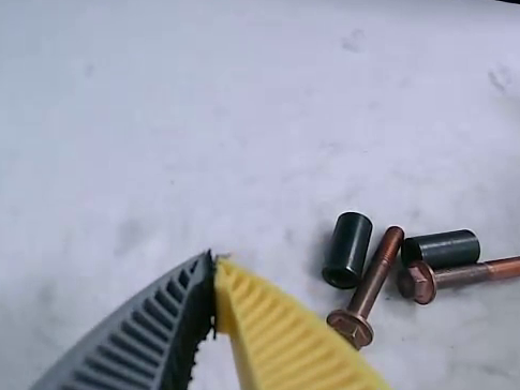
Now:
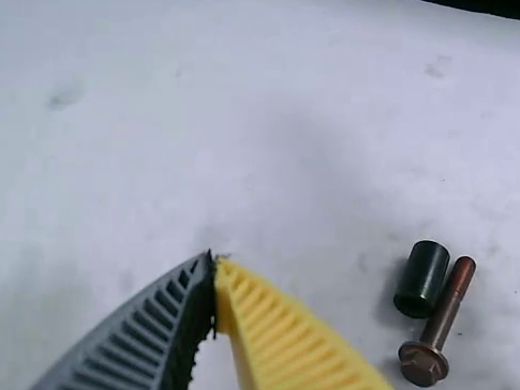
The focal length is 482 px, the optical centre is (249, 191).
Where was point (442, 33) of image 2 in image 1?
[357, 8]
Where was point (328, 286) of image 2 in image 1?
[256, 268]
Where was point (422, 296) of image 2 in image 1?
[348, 267]
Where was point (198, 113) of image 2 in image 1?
[115, 107]
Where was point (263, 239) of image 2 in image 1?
[188, 229]
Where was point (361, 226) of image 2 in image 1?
[287, 205]
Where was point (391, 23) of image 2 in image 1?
[307, 1]
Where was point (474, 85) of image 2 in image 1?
[390, 56]
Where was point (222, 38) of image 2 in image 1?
[136, 29]
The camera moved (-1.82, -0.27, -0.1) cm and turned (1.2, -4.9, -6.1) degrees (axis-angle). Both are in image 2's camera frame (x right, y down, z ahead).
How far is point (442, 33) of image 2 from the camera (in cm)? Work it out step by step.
In image 1: (357, 8)
Lens distortion: small
Without the rotation = (357, 8) rotated by (-1.2, 4.9, 6.1) degrees = (419, 30)
Shift in x = 419 - 442 = -23 px
Pixels from centre = 419 - 249 = 170 px
Depth = (focal length × move right - pixels from centre × move ahead) / shift = (482 × (-1.82) - 170 × (-0.1)) / (-23) = (-877.24 - (-17)) / (-23) = -860.24 / (-23) = 37.4 cm
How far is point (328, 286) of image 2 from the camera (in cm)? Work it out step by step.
In image 1: (256, 268)
Lens distortion: small
Without the rotation = (256, 268) rotated by (-1.2, 4.9, 6.1) degrees = (289, 281)
Shift in x = 289 - 328 = -39 px
Pixels from centre = 289 - 249 = 40 px
Depth = (focal length × move right - pixels from centre × move ahead) / shift = (482 × (-1.82) - 40 × (-0.1)) / (-39) = (-877.24 - (-4)) / (-39) = -873.24 / (-39) = 22.4 cm
